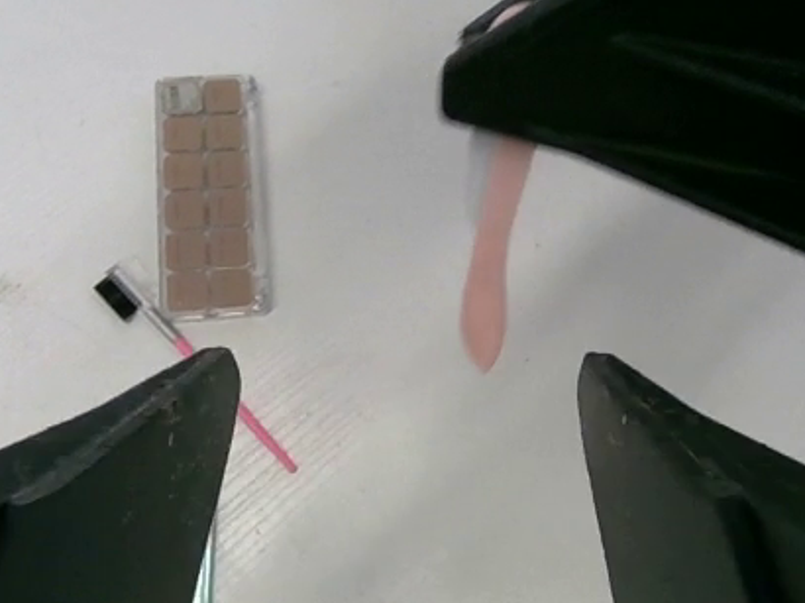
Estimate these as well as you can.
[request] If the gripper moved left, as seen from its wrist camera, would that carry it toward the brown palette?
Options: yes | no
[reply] yes
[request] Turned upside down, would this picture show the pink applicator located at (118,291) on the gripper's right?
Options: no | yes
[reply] yes
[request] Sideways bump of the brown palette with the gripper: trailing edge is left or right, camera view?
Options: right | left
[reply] right
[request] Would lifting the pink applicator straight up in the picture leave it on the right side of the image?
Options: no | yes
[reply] no
